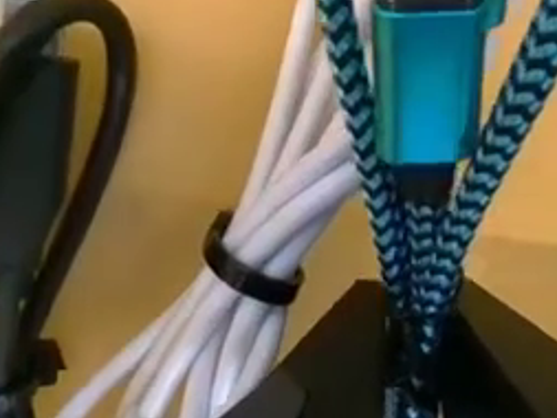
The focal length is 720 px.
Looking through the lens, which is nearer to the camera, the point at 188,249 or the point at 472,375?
the point at 472,375

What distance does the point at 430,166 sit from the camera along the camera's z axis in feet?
0.255

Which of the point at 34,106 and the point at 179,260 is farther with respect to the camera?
the point at 179,260

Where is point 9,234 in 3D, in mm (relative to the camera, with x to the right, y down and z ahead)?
(-37, 3, 103)

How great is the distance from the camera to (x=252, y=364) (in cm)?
10.9

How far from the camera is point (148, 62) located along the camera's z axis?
11.0 cm

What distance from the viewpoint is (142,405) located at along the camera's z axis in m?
0.112

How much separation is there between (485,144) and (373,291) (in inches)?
1.23

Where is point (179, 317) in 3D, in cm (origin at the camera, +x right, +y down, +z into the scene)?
(-1.5, 1.6, 11.1)

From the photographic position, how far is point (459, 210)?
0.263 feet

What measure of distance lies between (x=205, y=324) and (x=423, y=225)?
4.0 cm

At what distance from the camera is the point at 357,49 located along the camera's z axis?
0.249 feet

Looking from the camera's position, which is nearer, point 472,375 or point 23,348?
point 472,375

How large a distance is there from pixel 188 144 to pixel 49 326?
0.037 m

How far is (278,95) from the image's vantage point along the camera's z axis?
106 millimetres

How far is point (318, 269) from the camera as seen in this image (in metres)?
0.124

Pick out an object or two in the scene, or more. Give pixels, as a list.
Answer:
- black cable (36, 207)
- teal braided cable (403, 293)
- white cable (267, 265)
